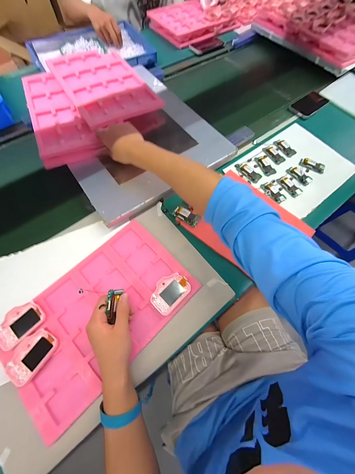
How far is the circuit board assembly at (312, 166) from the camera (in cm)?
59.9
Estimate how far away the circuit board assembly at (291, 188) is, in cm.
56.4
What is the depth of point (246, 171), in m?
0.574
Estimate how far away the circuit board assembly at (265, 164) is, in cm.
58.9
